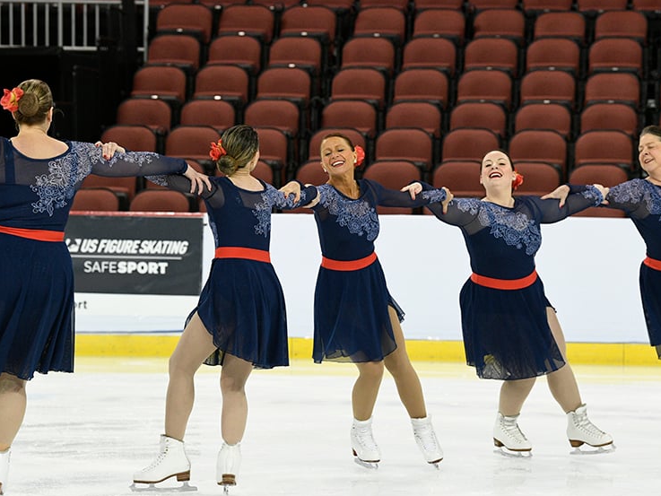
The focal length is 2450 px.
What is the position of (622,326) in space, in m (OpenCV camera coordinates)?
(2.09, 0.56, 17.52)

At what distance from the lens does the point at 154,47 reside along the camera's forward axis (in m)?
23.4

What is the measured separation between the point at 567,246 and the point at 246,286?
8.98 meters

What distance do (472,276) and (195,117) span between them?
10821mm

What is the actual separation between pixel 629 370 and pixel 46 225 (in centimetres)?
933

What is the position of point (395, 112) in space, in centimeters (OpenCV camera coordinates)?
(55, -116, 2105)

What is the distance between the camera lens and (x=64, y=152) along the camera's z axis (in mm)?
8531

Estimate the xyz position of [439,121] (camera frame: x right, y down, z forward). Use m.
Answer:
(0.93, -1.08, 20.94)

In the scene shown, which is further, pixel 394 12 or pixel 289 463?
pixel 394 12

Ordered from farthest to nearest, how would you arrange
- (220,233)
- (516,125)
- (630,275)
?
(516,125) → (630,275) → (220,233)

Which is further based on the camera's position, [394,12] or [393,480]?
[394,12]

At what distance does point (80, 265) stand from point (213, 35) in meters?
6.64

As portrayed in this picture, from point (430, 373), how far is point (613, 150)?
149 inches

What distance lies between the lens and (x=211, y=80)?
2232 centimetres

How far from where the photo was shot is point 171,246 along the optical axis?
17949 millimetres

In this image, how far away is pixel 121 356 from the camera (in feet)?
58.5

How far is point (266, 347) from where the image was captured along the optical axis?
894 cm

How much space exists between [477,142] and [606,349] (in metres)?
2.98

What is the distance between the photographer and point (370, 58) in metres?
22.8

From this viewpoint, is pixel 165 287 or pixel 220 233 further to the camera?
pixel 165 287

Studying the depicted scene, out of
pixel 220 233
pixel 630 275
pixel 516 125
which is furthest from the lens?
pixel 516 125

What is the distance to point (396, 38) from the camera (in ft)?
76.3

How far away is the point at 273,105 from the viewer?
837 inches
